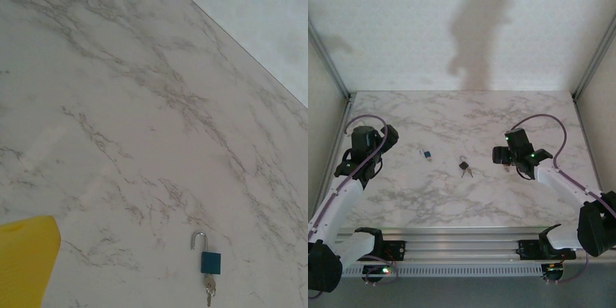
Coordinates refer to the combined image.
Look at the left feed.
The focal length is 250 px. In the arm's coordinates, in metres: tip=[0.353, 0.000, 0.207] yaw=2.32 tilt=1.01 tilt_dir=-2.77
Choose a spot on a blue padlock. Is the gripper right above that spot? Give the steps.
Blue padlock: at (211, 262)
Spot straight below the gripper: (87, 244)
Error right in the picture ≈ 0.146 m
Error up in the picture ≈ -0.017 m
Picture right, in the arm's axes = (cos(yaw), sin(yaw)) = (cos(2.32), sin(2.32)) = (-0.681, 0.732)
Picture up, in the arm's axes = (-sin(yaw), cos(yaw)) = (-0.732, -0.681)
Move = error right × picture right + error up × picture up = 0.146 × (-0.681, 0.732) + (-0.017) × (-0.732, -0.681) = (-0.087, 0.118) m
Target = tip + move = (0.353, 0.000) + (-0.087, 0.118) = (0.266, 0.118) m
Length of the move = √((-0.087)² + 0.118²) = 0.147 m
Lined up (within 0.02 m)? 0.147 ≥ 0.02, so no
